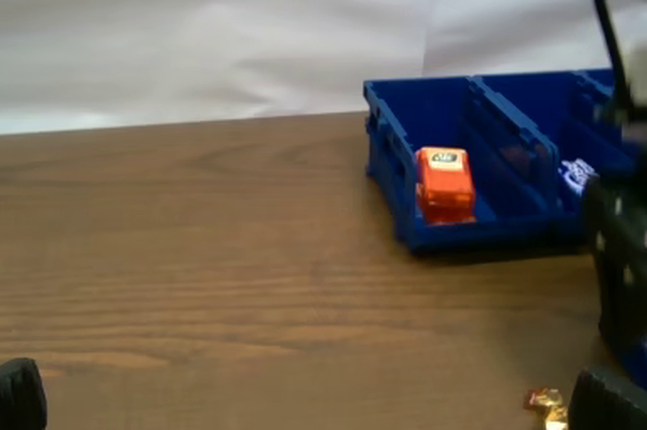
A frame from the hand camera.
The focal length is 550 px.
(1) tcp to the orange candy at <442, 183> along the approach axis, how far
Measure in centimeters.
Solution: about 30.4 centimeters
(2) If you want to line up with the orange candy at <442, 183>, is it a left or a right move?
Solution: right
